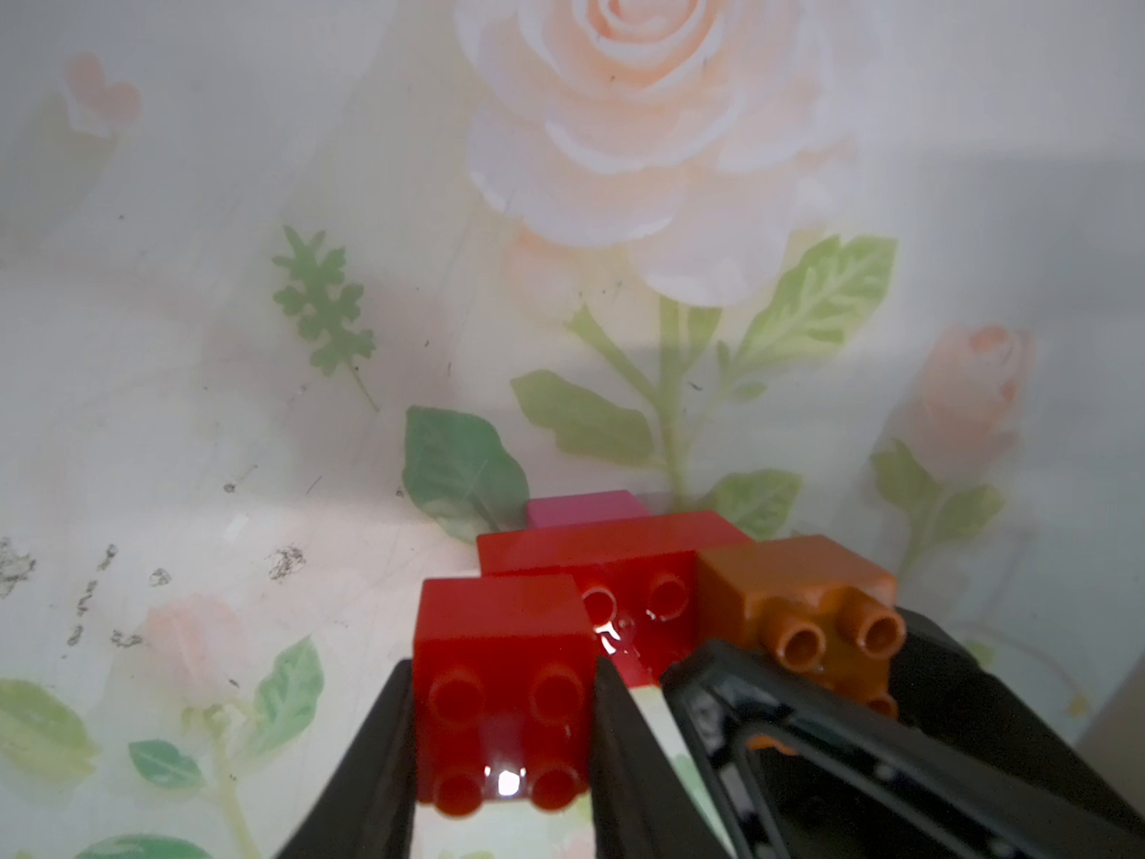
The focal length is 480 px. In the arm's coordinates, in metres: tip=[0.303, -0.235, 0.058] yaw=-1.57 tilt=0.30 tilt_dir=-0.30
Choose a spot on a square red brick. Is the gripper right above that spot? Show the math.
Square red brick: at (500, 668)
Going straight down, the gripper lands at: (508, 688)
Offset right in the picture ≈ -0.003 m
Offset up in the picture ≈ 0.014 m
Picture right, in the arm's axes = (cos(yaw), sin(yaw)) = (cos(-1.57), sin(-1.57)) = (0.001, -1.000)
Picture up, in the arm's axes = (-sin(yaw), cos(yaw)) = (1.000, 0.001)
Move = offset right × picture right + offset up × picture up = -0.003 × (0.001, -1.000) + 0.014 × (1.000, 0.001) = (0.014, 0.003) m
Goal = tip + move = (0.303, -0.235) + (0.014, 0.003) = (0.317, -0.232) m
Length of the move = √(0.014² + 0.003²) = 0.014 m
Lined up (within 0.02 m)? 0.014 < 0.02, so yes
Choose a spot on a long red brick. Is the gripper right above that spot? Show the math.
Long red brick: at (610, 555)
Going straight down, the gripper lands at: (508, 688)
Offset right in the picture ≈ 0.025 m
Offset up in the picture ≈ 0.017 m
Picture right, in the arm's axes = (cos(yaw), sin(yaw)) = (cos(-1.57), sin(-1.57)) = (0.001, -1.000)
Picture up, in the arm's axes = (-sin(yaw), cos(yaw)) = (1.000, 0.001)
Move = offset right × picture right + offset up × picture up = 0.025 × (0.001, -1.000) + 0.017 × (1.000, 0.001) = (0.017, -0.025) m
Goal = tip + move = (0.303, -0.235) + (0.017, -0.025) = (0.320, -0.260) m
Length of the move = √(0.017² + (-0.025)²) = 0.030 m
Lined up (within 0.02 m)? 0.030 ≥ 0.02, so no
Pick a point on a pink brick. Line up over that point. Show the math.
Pink brick: at (585, 507)
Going straight down, the gripper lands at: (508, 688)
Offset right in the picture ≈ 0.026 m
Offset up in the picture ≈ 0.017 m
Picture right, in the arm's axes = (cos(yaw), sin(yaw)) = (cos(-1.57), sin(-1.57)) = (0.001, -1.000)
Picture up, in the arm's axes = (-sin(yaw), cos(yaw)) = (1.000, 0.001)
Move = offset right × picture right + offset up × picture up = 0.026 × (0.001, -1.000) + 0.017 × (1.000, 0.001) = (0.017, -0.026) m
Goal = tip + move = (0.303, -0.235) + (0.017, -0.026) = (0.320, -0.261) m
Length of the move = √(0.017² + (-0.026)²) = 0.031 m
Lined up before the move (within 0.02 m)? 0.031 ≥ 0.02, so no
